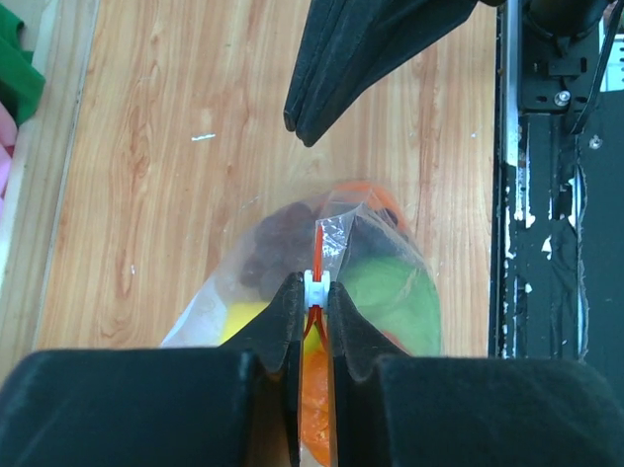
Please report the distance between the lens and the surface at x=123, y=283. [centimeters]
Depth: 39.8 centimeters.

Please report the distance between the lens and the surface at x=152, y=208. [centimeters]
The surface at x=152, y=208 sits about 40.6 centimeters away.

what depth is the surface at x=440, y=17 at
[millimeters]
The camera is 133 millimeters from the surface at x=440, y=17.

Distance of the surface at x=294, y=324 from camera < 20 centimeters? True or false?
True

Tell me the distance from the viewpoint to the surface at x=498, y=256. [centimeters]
Maybe 35.1 centimeters.

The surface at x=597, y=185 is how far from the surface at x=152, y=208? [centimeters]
43.2 centimeters

